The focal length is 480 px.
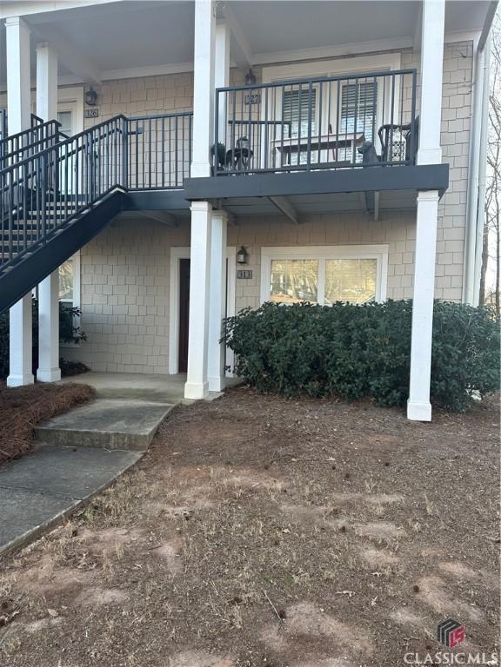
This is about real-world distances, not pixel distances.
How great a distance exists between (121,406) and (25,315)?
2335mm

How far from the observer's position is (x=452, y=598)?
2.32 metres

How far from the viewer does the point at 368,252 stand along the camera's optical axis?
7.36 metres

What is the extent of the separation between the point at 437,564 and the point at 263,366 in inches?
148

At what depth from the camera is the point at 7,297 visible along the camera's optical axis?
4902mm

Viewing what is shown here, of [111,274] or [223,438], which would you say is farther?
[111,274]

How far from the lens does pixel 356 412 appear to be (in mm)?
5402

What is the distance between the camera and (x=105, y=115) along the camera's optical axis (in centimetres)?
833

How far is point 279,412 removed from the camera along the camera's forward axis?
17.8 ft

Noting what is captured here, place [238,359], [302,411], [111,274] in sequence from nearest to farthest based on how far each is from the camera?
[302,411] < [238,359] < [111,274]

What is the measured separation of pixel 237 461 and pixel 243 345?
2438 mm

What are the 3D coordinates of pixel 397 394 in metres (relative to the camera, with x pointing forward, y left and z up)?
(5.58, -1.72, -0.72)

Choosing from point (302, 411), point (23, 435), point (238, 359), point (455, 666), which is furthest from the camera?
point (238, 359)

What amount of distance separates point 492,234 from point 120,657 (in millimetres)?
18239

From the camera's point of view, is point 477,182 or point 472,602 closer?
point 472,602

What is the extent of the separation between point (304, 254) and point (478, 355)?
124 inches

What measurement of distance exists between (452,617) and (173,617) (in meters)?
1.28

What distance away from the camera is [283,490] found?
357 centimetres

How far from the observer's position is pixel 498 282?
17547 mm

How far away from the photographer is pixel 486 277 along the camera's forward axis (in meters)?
17.8

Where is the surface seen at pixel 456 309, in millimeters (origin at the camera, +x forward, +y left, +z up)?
(5789, -2502, 291)

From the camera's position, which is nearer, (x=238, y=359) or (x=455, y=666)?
(x=455, y=666)

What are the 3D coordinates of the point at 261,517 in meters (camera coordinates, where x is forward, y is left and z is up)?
(3.17, -0.07, -1.23)
